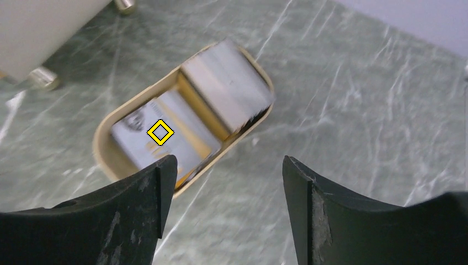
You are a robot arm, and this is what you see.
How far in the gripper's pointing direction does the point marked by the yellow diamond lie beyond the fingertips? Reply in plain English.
Looks like 78 millimetres.

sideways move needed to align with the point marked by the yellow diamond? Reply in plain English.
Roughly 76 millimetres to the left for the point marked by the yellow diamond.

